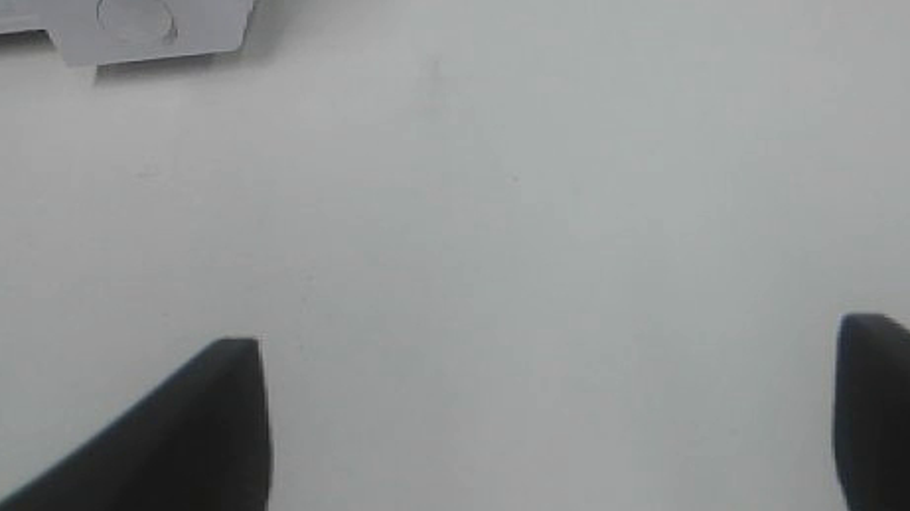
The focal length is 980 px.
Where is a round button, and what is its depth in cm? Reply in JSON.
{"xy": [131, 14], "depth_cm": 49.8}
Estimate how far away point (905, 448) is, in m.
0.10
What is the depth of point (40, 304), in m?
0.44
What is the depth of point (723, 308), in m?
0.41
